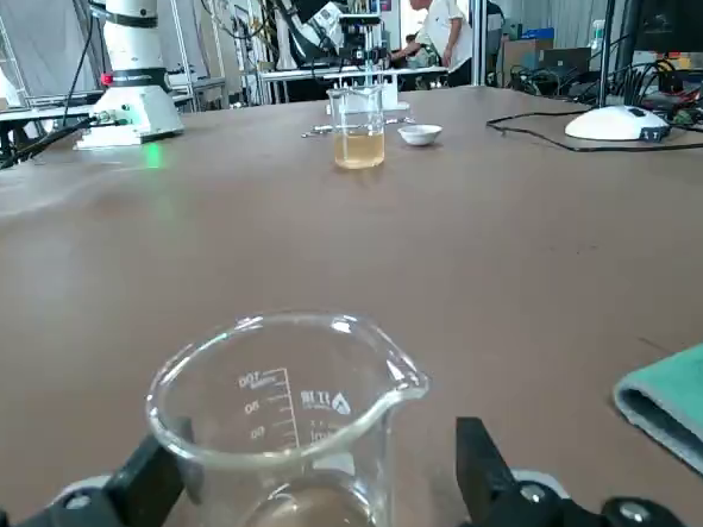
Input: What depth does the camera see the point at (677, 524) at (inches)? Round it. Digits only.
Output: 4
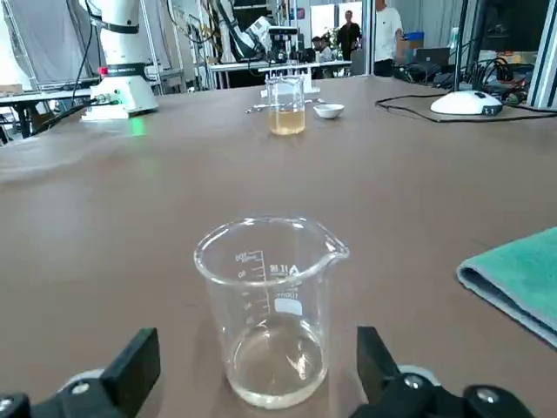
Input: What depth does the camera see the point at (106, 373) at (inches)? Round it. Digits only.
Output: 5
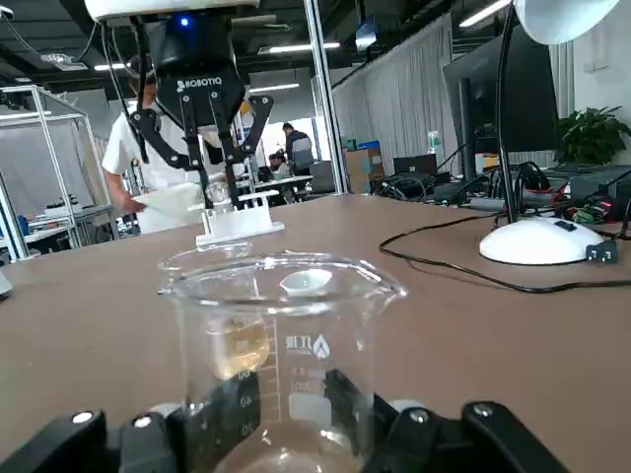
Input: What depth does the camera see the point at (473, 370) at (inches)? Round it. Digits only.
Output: 11
